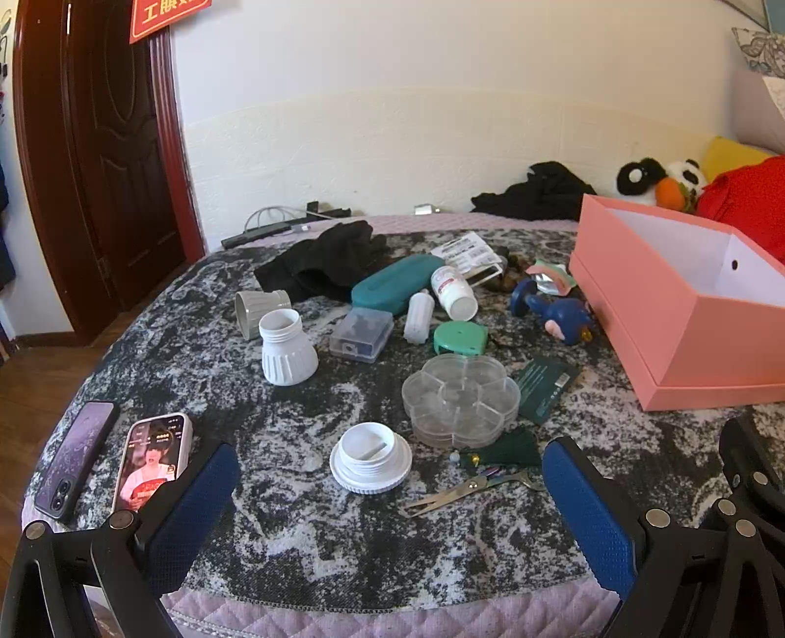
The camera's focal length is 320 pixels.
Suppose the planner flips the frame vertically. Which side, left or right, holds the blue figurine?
right

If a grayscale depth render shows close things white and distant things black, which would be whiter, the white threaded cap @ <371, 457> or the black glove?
the white threaded cap

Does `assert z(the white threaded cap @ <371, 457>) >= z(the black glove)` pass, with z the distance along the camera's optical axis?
no

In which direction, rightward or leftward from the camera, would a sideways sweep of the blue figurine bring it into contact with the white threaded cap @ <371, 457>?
leftward

